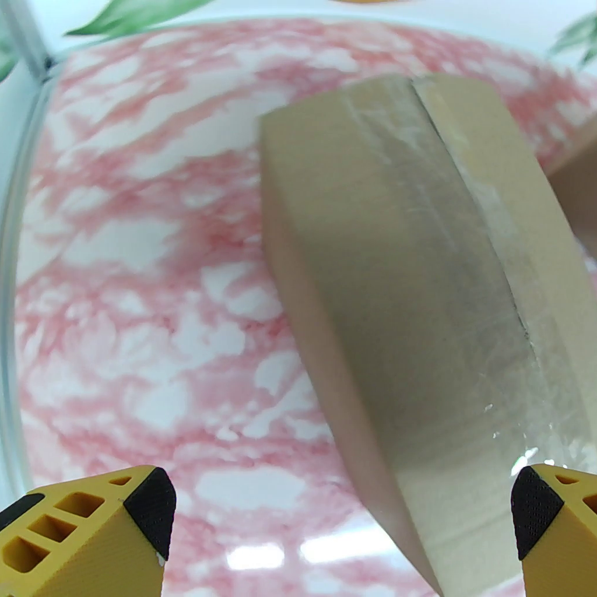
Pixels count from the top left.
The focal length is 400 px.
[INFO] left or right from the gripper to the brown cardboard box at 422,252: right
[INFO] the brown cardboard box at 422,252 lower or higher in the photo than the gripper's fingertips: higher
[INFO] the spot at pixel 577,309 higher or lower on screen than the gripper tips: higher
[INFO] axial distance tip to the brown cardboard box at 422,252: 0.09 m
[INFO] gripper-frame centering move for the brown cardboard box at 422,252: right 0.04 m, up 0.03 m
